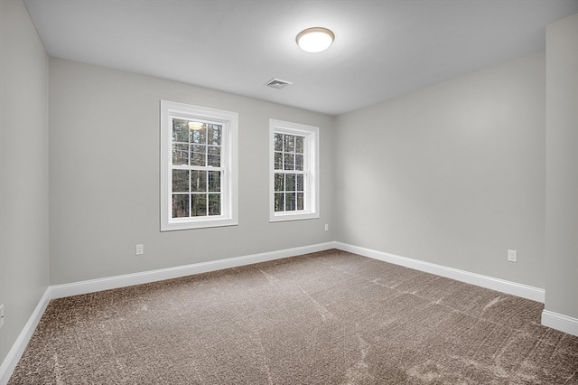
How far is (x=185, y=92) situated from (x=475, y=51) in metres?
3.38

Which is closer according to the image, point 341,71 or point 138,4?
point 138,4

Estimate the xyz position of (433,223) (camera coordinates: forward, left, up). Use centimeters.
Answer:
(372, -196, -42)

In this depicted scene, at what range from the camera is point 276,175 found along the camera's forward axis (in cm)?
469

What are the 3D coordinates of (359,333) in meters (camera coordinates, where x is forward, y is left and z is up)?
(2.19, -0.57, -1.12)

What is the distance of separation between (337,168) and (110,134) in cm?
363

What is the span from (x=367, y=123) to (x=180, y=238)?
3.43 metres

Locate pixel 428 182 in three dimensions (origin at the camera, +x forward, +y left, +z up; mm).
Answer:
(3775, -1925, 143)

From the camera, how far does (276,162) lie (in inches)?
185

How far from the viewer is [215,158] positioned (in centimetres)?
402

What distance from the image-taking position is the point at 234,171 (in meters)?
4.04

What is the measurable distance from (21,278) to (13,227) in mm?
416

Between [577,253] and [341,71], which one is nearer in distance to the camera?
[577,253]

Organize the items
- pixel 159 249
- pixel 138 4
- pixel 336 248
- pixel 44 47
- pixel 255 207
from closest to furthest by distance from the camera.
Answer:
pixel 138 4
pixel 44 47
pixel 159 249
pixel 255 207
pixel 336 248

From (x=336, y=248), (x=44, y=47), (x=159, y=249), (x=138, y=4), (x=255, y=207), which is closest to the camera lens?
(x=138, y=4)

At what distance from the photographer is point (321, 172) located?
5102 millimetres

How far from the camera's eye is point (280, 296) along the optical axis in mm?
2939

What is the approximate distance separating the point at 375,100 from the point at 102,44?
359 cm

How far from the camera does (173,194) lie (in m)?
3.65

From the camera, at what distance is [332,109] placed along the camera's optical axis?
4.84 metres

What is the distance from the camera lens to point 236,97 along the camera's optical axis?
13.3 ft

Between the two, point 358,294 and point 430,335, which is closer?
point 430,335

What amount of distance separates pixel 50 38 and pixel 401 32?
3183 mm
